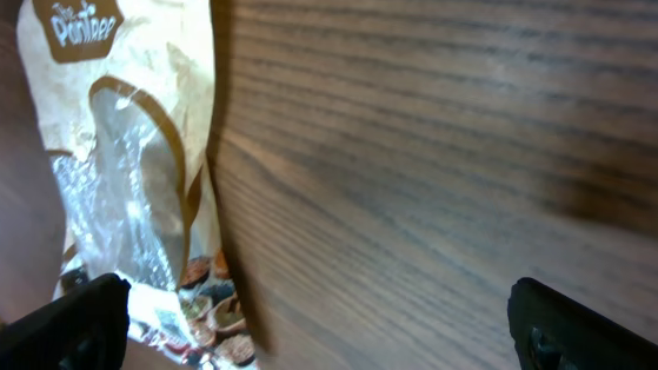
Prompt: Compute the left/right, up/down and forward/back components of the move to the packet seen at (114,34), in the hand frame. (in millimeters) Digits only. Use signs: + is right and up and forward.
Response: (-90, 51, 93)

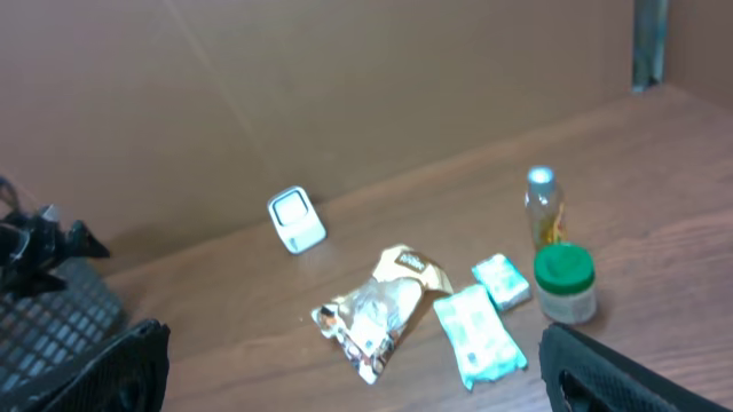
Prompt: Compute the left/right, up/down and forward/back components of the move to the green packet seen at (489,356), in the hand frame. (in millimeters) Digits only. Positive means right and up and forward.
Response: (154, -289, 267)

